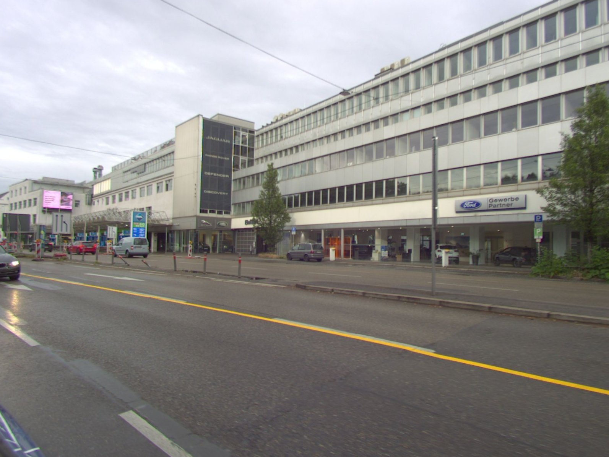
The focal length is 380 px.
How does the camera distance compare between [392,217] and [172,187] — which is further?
[172,187]

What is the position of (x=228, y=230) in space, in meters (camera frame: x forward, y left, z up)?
(55.77, 11.15, -0.26)

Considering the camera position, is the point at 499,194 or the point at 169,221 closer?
the point at 499,194

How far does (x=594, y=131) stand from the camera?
62.2 feet

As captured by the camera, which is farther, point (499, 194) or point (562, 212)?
point (499, 194)

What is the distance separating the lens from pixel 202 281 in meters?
13.6

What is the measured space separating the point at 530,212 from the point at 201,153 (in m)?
42.2

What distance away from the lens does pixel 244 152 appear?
191 feet

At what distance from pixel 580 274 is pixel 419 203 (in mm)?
13063

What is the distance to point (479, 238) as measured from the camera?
1204 inches

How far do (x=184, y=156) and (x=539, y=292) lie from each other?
52.8 metres

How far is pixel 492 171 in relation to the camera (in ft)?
92.0

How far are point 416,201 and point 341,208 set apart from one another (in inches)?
344

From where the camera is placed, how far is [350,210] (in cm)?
3679

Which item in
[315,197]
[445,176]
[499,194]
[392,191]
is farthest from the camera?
[315,197]

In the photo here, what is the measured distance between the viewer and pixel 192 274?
54.4 ft

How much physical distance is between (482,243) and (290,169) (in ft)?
80.7

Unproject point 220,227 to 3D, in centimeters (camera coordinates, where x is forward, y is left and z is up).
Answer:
(5484, 1206, 9)

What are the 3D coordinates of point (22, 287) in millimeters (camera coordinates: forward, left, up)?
(12181, 9030, -1818)

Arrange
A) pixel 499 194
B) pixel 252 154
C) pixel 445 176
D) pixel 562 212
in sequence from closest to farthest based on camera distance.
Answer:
pixel 562 212 < pixel 499 194 < pixel 445 176 < pixel 252 154

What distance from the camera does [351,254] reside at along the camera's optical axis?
124 feet

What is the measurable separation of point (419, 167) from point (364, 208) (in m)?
6.56

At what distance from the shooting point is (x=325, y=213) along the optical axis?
39635mm
